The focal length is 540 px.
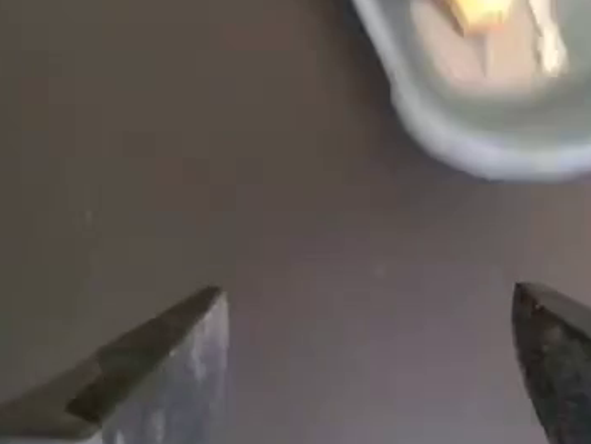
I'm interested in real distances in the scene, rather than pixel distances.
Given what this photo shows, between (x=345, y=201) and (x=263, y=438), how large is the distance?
0.10 meters

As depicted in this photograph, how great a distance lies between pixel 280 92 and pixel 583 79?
0.10 meters

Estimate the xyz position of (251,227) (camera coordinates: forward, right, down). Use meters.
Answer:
(0.209, -0.016, 0.002)

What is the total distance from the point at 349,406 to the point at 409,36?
0.455 ft

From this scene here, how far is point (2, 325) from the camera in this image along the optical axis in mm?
236

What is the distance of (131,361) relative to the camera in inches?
2.85

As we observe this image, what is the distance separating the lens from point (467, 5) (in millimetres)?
180

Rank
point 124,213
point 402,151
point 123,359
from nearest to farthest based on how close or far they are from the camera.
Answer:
point 123,359 → point 402,151 → point 124,213

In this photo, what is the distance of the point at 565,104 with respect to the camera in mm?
168

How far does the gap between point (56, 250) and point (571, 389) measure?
0.664ft

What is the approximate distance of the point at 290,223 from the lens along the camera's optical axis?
0.21m

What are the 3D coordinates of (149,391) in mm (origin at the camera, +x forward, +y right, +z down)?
(69, -18, 21)

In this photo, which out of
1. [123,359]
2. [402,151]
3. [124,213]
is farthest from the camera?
[124,213]

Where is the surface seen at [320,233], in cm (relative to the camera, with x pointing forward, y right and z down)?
(20.4, 1.0, 0.4)

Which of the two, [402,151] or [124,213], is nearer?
[402,151]

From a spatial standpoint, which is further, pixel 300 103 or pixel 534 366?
pixel 300 103

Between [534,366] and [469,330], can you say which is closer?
[534,366]

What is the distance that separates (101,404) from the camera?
6.2 cm

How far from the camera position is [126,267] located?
221 mm

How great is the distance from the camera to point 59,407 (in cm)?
6.1

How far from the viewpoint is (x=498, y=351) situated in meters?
0.20

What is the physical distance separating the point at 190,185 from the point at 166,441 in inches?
5.72

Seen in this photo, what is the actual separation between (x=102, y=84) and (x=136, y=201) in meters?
0.05
